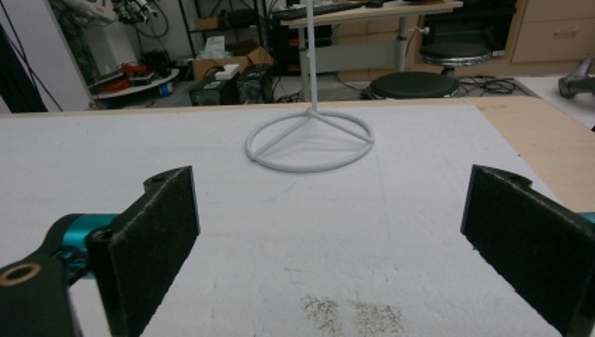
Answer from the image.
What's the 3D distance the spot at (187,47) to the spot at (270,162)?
approximately 10.6 ft
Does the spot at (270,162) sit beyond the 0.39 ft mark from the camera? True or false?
true
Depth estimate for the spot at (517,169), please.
approximately 0.8 ft
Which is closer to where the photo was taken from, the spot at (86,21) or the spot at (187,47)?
the spot at (86,21)
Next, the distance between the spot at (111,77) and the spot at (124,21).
approximately 1.6 ft
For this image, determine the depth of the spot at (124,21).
approximately 8.3 ft
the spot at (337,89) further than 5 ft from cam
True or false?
true
